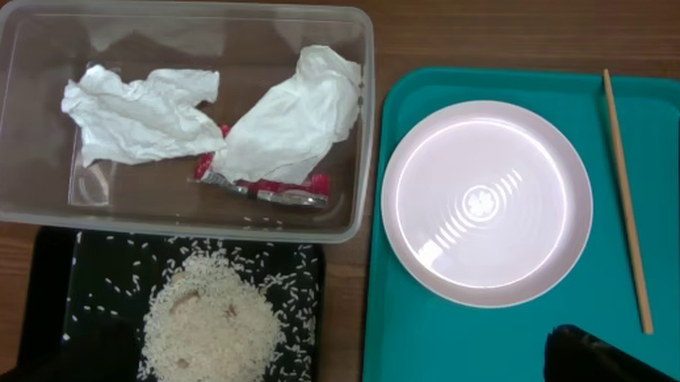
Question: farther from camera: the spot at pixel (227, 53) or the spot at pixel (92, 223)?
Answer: The spot at pixel (227, 53), by depth.

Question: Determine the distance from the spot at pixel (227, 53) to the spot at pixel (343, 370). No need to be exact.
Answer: Somewhere around 0.33 m.

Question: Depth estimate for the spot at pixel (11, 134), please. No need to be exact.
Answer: 0.37 m.

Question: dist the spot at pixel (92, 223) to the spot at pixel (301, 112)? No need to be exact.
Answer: 0.20 m or so.

